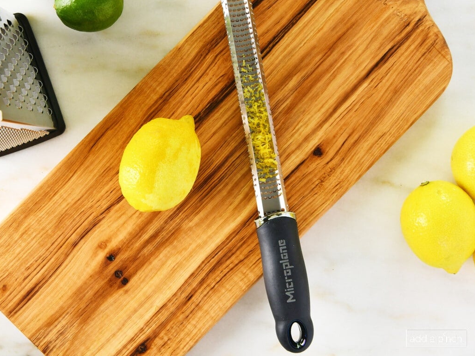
- depth to the lemon on cutting board at pixel [160, 164]: 16.1 in
- measured depth of the black rubber handle at pixel [286, 282]: 16.9 in
- pixel [210, 64] distance from lens: 19.0 in
- depth at pixel [35, 26]: 20.2 in
- depth at pixel [158, 98]: 19.1 in
- Euclidean the black rubber handle at pixel [286, 282]–the lemon on cutting board at pixel [160, 164]: 6.0 in
- depth of pixel [271, 155]: 18.2 in
- measured distance pixel [35, 26] to pixel [271, 155]: 11.2 in
